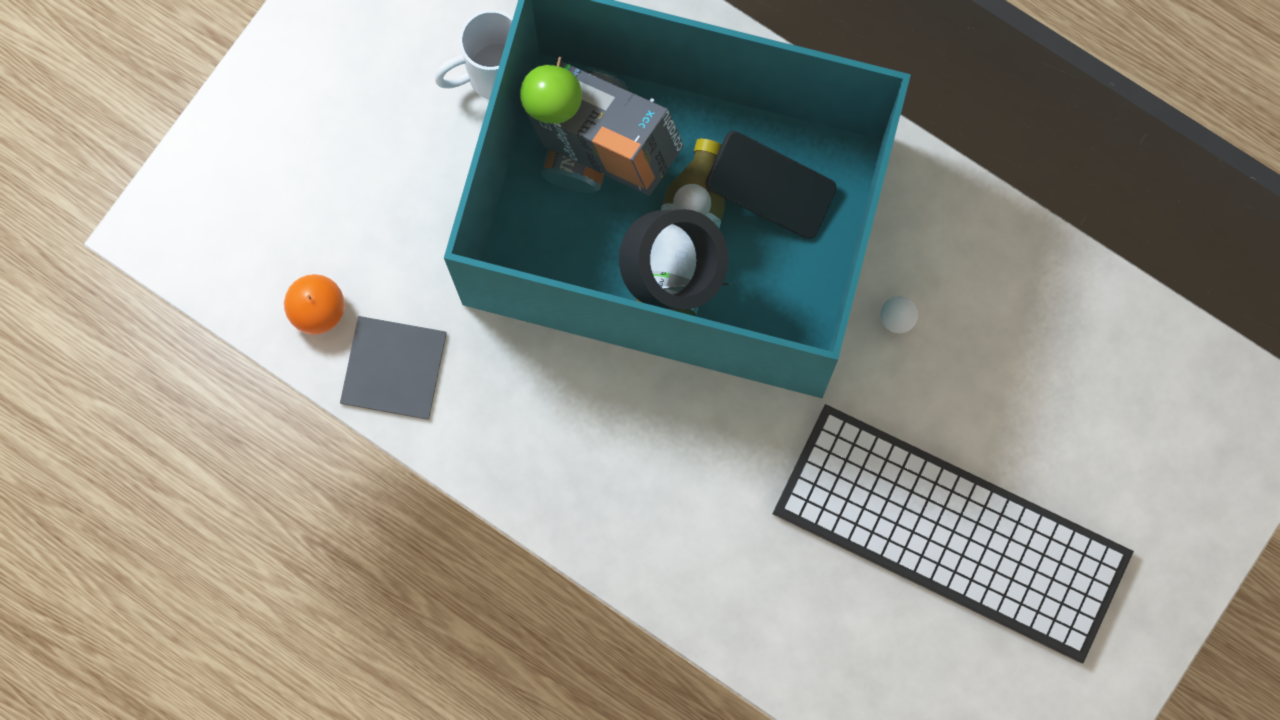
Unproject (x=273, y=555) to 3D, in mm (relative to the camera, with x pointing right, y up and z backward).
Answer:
(-509, -271, -3172)

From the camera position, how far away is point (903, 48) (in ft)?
8.604

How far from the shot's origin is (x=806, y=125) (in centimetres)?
249.7

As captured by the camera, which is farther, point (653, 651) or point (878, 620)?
point (653, 651)

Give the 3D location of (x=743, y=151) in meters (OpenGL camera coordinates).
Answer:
(0.110, 0.221, -2.419)

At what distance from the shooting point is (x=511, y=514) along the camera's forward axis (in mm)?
2422

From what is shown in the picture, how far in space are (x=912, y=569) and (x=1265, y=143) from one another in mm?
1196

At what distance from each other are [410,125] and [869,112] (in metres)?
0.502

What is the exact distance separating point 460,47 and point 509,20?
2.38 inches

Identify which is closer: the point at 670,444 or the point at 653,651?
the point at 670,444

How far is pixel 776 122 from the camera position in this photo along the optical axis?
2498mm

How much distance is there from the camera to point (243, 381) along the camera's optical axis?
3.219m

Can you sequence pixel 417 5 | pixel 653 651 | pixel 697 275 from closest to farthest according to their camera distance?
1. pixel 697 275
2. pixel 417 5
3. pixel 653 651

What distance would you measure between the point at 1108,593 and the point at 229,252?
100.6 cm

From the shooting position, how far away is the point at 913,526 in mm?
2399

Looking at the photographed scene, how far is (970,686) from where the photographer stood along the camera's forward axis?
2384 millimetres

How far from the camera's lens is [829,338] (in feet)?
8.044

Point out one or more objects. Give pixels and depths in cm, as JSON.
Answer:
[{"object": "tile", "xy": [393, 367], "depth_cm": 244.6}]
